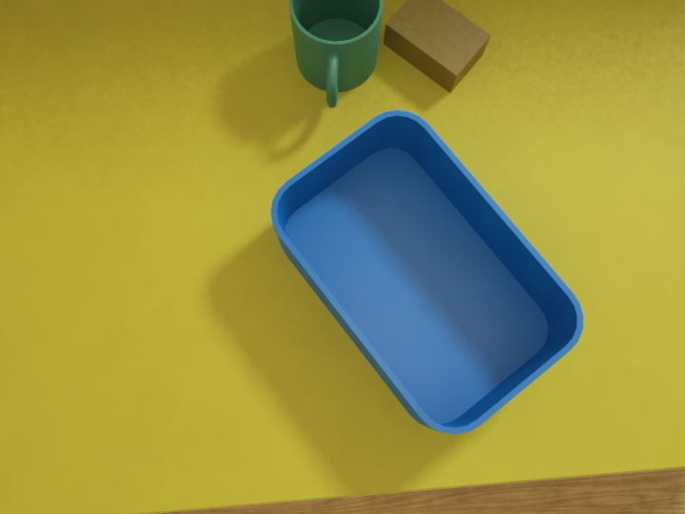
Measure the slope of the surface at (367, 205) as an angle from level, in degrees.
0
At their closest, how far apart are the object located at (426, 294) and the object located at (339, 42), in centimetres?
4
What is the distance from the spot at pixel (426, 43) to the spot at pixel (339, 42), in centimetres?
11
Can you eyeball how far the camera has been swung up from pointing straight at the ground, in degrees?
12
